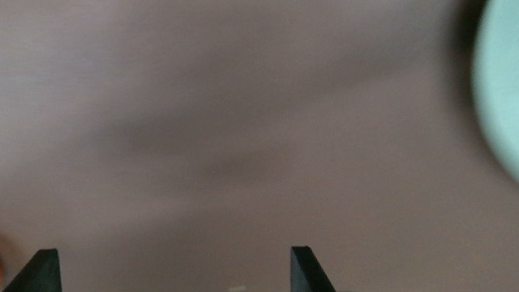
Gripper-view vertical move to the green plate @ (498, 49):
up
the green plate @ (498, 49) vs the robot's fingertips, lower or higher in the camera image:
higher
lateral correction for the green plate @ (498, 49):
right
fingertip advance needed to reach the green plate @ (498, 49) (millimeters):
59
